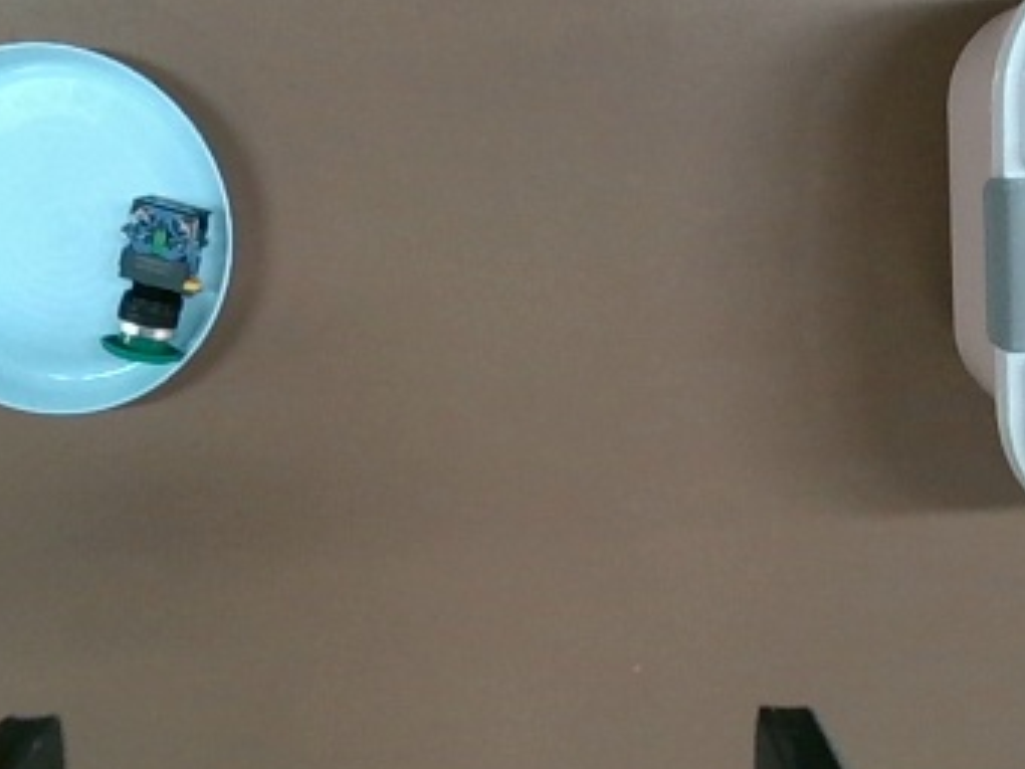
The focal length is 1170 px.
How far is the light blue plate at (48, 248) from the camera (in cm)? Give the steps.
Real span ≈ 18.6 cm
Edges: (48, 43), (48, 414)
Span in the image = 414 - 43 = 371 px
Depth = focal length · real span / span in the image = 1170 · 18.6 / 371 = 58.7 cm
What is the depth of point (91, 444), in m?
0.614
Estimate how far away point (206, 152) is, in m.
0.567
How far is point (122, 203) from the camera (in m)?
0.588
